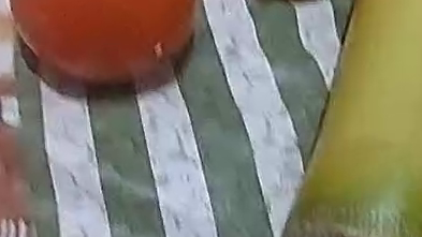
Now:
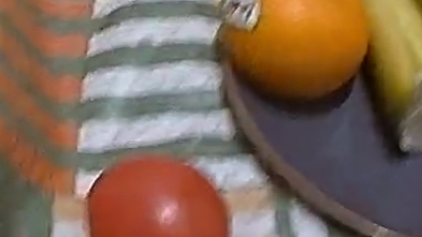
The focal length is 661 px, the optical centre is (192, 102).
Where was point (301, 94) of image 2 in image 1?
out of view
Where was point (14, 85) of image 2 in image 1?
out of view
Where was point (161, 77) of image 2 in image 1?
out of view
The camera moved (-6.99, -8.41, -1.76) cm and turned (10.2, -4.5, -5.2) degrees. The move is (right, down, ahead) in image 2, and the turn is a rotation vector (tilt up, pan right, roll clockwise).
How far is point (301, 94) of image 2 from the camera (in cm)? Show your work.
Match in image 1: out of view, so can't triangulate
Depth ≈ 26.5 cm
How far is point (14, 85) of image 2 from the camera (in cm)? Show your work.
Match in image 1: out of view, so can't triangulate
Depth ≈ 25.6 cm
